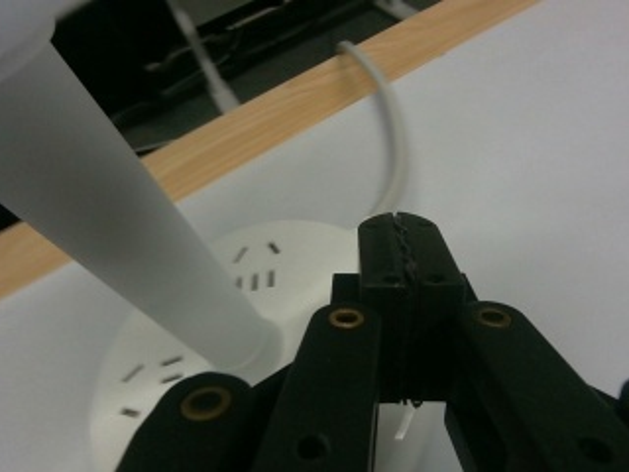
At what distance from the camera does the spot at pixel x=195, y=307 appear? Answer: 111 millimetres
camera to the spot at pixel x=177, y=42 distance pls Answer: 1559 millimetres
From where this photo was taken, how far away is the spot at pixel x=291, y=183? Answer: 236 millimetres
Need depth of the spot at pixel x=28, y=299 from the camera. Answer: 243 millimetres
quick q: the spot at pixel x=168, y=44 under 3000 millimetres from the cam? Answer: Yes
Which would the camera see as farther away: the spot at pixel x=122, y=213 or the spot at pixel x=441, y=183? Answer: The spot at pixel x=441, y=183
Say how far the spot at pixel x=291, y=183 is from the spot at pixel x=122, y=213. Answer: 154 millimetres
